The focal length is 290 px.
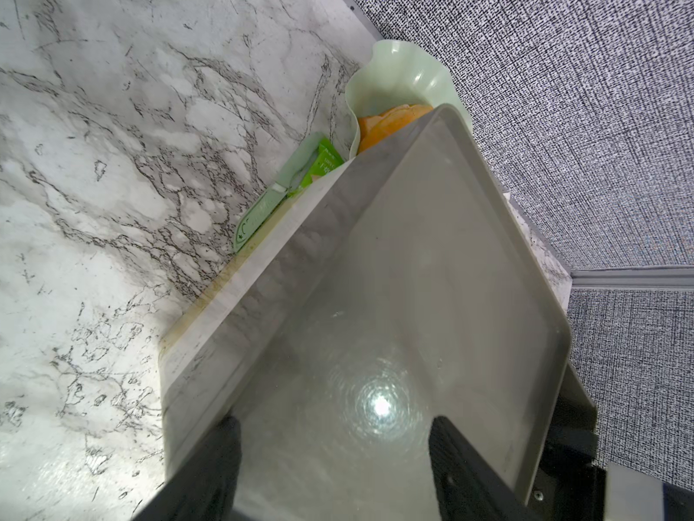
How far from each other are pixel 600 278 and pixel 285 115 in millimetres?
846

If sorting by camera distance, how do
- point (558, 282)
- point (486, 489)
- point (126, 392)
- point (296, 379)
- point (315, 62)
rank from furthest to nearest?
point (558, 282) > point (315, 62) > point (126, 392) > point (296, 379) > point (486, 489)

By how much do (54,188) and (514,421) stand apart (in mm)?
363

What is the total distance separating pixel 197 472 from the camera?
67mm

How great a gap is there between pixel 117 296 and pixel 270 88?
24.7cm

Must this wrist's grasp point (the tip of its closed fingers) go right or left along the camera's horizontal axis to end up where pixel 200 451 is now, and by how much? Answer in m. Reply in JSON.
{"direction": "left", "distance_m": 0.032}

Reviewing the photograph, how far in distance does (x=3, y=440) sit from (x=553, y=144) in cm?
73.9

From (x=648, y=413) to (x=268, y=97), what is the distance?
2.905 ft

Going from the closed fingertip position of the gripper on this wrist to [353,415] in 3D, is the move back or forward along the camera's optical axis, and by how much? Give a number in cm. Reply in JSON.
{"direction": "forward", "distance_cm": 2.9}

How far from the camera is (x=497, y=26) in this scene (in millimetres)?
397

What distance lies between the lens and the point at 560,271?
28.38 inches

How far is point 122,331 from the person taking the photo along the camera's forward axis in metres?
0.232

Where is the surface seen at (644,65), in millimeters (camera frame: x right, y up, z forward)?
(368, 228, 391)

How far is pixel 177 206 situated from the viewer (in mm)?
259

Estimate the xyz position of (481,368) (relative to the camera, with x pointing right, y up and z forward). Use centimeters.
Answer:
(7.6, -5.8, 17.2)

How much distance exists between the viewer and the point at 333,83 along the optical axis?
364 mm

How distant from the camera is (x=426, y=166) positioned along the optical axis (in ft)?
0.485

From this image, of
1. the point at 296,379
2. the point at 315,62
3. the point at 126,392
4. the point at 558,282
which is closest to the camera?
the point at 296,379

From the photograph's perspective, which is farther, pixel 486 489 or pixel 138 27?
pixel 138 27

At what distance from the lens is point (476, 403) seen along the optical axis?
0.554ft

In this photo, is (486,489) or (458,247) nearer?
(486,489)

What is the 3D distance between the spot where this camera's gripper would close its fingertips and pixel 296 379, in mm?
22

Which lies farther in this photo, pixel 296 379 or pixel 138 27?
pixel 138 27

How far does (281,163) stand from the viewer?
321 mm

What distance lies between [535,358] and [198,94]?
0.350 meters

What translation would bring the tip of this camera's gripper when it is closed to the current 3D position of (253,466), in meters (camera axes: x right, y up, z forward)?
(-0.026, -0.016, 0.004)

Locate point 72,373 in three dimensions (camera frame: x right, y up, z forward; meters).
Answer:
(-0.217, -0.083, 0.213)
